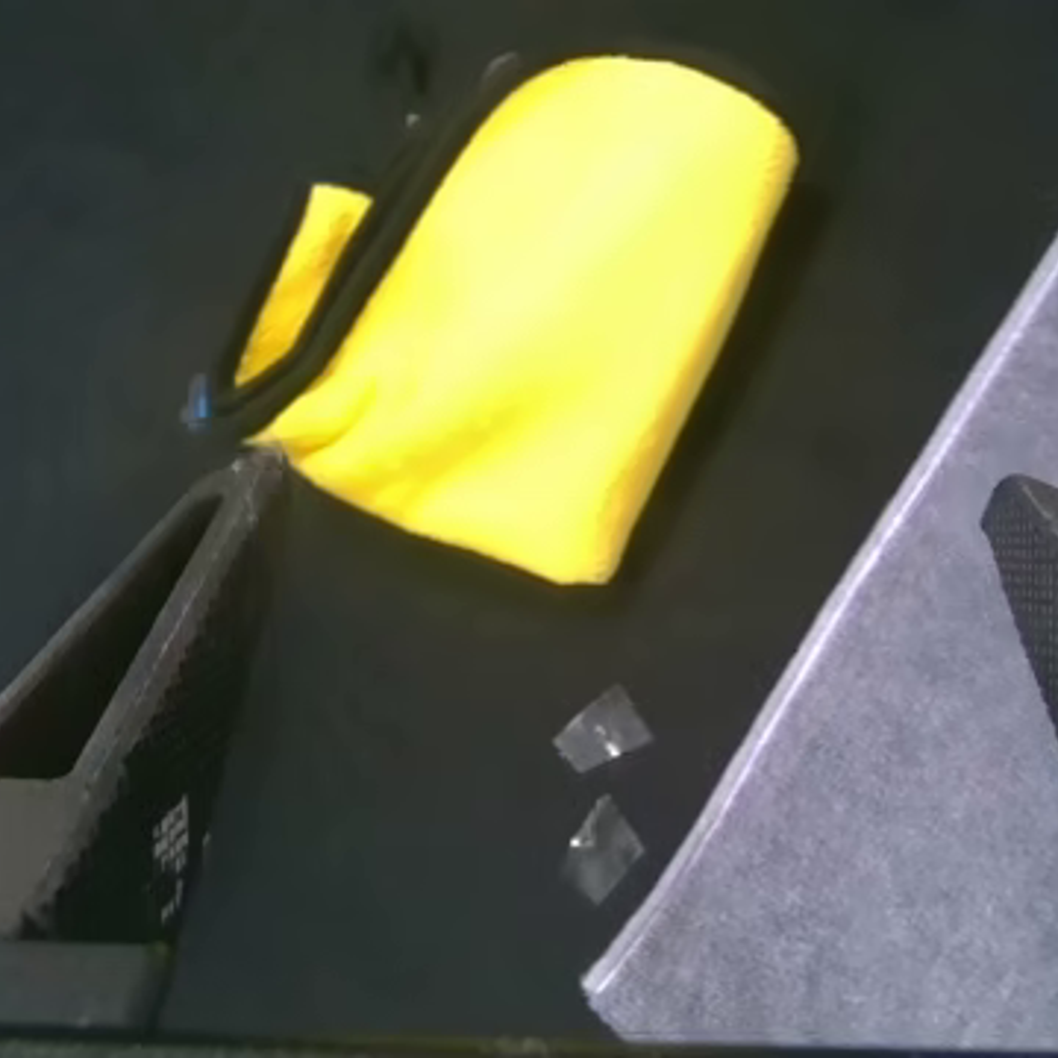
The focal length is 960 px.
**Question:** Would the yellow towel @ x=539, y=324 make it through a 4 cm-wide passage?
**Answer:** No.

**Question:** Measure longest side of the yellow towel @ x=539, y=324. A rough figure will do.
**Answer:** 16 cm.

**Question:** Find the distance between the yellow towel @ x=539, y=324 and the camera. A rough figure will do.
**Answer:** 28 cm.

